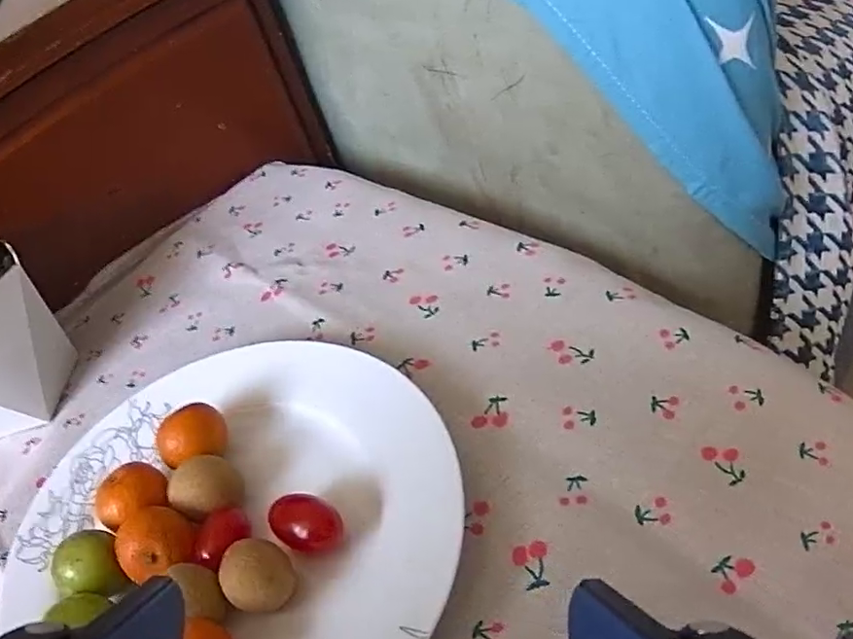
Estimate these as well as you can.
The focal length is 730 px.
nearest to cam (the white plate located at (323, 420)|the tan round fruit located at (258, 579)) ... the tan round fruit
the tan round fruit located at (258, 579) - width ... 3 centimeters
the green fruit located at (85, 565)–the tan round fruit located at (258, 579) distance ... 7 centimeters
